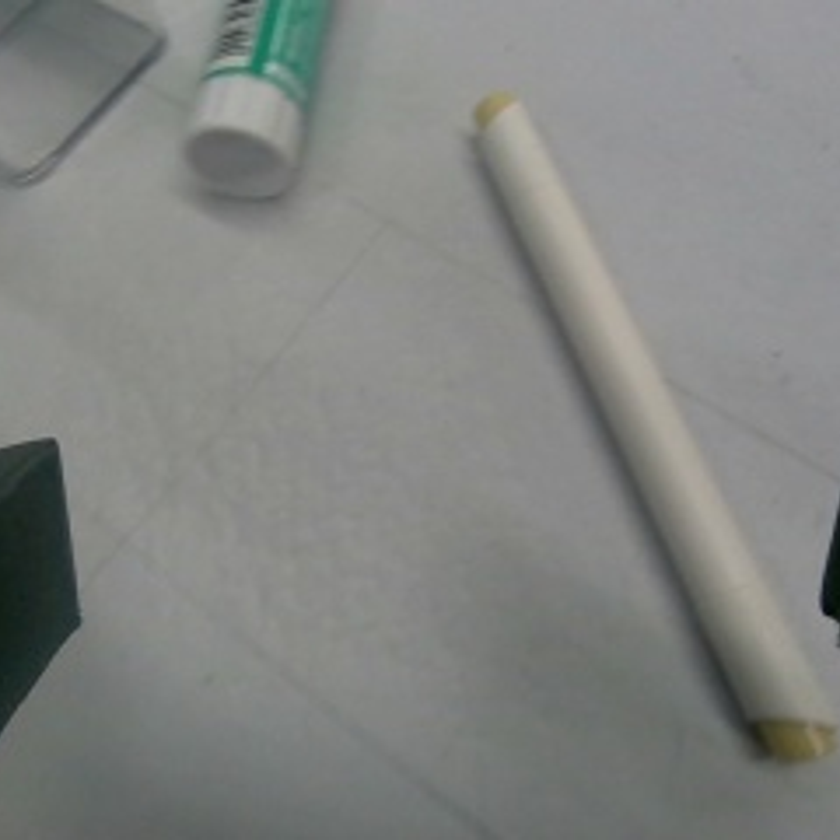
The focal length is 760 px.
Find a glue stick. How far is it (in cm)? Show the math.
Pixel: (246, 131)
Endpoints: (203, 82), (305, 104)
Span in pixels = sqrt((305 - 203)^2 + (104 - 82)^2) = 104 px
Physical span ≈ 2.3 cm
Depth = focal length * physical span / span in pixels = 760 * 2.3 / 104 = 16.8 cm
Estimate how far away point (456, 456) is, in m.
0.158
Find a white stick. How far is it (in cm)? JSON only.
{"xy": [740, 621], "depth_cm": 13.3}
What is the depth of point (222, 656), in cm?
14.7
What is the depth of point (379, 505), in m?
0.155
